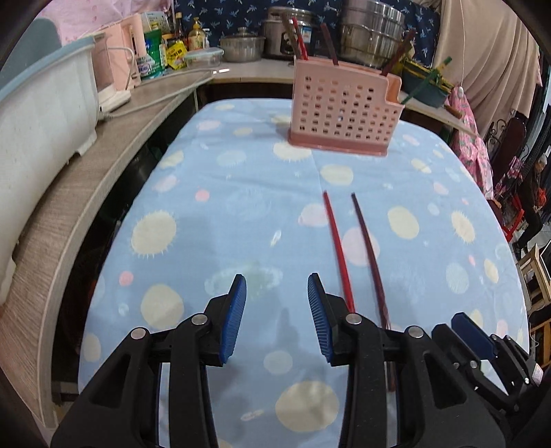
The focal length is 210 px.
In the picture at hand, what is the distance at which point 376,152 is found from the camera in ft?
1.10

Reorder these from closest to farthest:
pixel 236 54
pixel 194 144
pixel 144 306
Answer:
pixel 144 306
pixel 194 144
pixel 236 54

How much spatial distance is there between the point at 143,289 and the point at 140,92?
0.50 meters

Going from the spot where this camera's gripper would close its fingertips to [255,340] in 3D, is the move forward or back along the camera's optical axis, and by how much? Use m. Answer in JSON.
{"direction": "forward", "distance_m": 0.032}

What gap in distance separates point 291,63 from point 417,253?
2.632 feet

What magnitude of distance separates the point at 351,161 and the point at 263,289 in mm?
243

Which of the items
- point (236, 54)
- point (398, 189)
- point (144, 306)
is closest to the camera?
point (144, 306)

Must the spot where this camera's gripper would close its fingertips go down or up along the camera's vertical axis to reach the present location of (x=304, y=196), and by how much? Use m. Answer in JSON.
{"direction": "up", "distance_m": 0.068}

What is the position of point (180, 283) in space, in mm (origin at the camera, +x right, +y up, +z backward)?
(-94, -59, -189)

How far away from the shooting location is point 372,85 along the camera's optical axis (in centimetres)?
23.5

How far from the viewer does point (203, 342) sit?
0.07 metres

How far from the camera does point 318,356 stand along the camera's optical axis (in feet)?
0.51

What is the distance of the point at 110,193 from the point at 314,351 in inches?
21.81

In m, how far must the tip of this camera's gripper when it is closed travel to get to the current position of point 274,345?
0.08

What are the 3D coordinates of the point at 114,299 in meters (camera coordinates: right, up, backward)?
(-0.173, -0.082, -0.167)

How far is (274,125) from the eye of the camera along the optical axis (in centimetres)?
37.5

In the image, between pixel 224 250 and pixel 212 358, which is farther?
pixel 224 250

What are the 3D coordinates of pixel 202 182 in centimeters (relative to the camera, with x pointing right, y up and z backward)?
(-10.0, 5.6, -27.2)

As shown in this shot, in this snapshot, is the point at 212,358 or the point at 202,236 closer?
the point at 212,358

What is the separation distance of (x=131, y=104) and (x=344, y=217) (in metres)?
0.49

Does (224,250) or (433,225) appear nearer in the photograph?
(224,250)

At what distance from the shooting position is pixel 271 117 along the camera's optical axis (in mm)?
397

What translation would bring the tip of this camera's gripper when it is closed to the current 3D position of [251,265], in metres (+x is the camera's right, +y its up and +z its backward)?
(-0.024, -0.006, -0.076)

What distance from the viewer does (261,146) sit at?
32.7 centimetres

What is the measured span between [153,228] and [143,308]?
9.9 cm

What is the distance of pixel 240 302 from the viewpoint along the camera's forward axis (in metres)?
0.10

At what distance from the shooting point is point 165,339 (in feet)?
0.22
